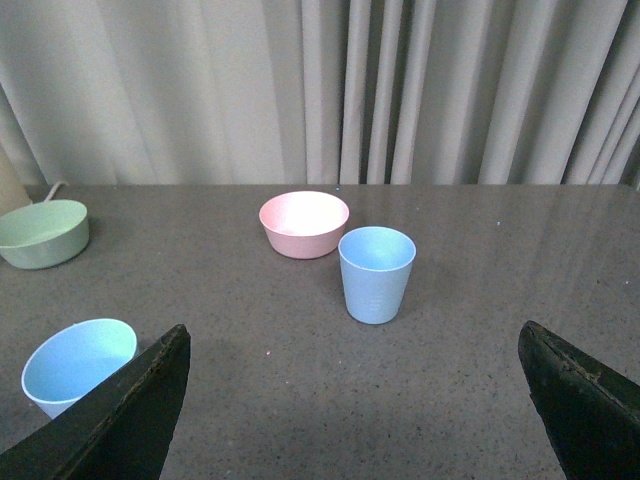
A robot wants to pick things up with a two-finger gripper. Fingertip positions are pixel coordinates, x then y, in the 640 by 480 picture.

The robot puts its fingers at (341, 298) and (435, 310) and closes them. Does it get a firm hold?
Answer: No

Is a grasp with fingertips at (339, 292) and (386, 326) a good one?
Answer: No

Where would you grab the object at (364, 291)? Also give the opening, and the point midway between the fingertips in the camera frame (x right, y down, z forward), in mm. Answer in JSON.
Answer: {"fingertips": [[330, 285], [419, 293]], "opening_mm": 87, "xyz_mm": [53, 44, 391]}

